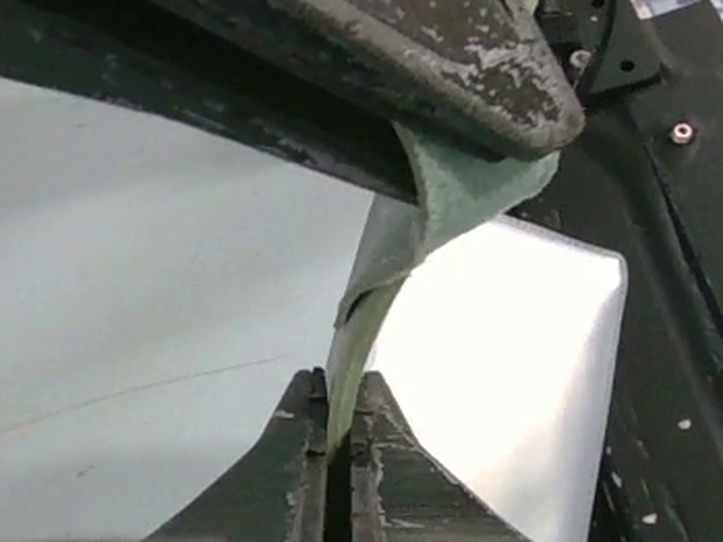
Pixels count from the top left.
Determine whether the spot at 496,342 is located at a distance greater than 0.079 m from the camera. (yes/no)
Yes

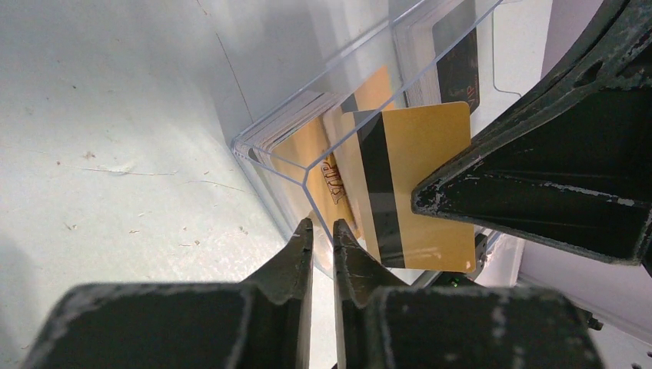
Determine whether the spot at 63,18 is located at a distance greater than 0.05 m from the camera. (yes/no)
Yes

